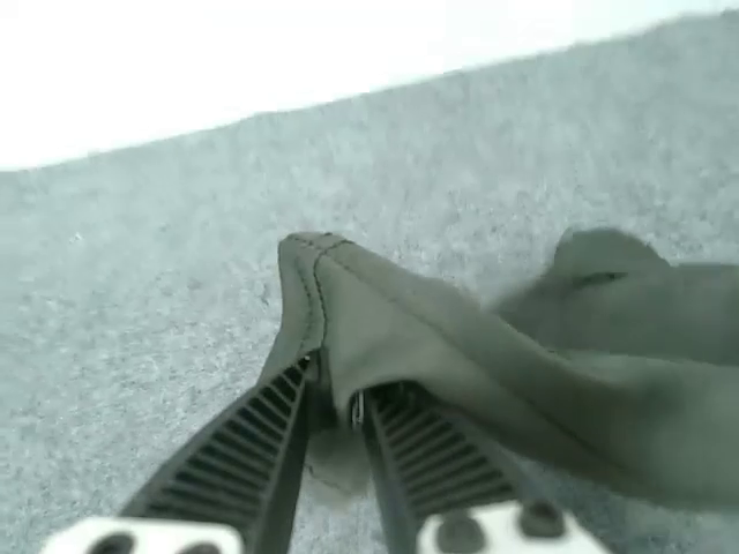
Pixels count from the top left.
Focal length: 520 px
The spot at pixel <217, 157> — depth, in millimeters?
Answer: Roughly 510 mm.
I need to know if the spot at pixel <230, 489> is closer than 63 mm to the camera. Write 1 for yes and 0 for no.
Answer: 0
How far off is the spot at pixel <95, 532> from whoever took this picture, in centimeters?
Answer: Around 7.1 cm.
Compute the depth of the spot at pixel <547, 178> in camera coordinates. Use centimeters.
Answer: The depth is 43.4 cm.
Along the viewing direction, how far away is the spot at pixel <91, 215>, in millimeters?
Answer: Maybe 496 mm.
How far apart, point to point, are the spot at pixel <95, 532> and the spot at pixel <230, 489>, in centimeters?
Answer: I get 2.2 cm.
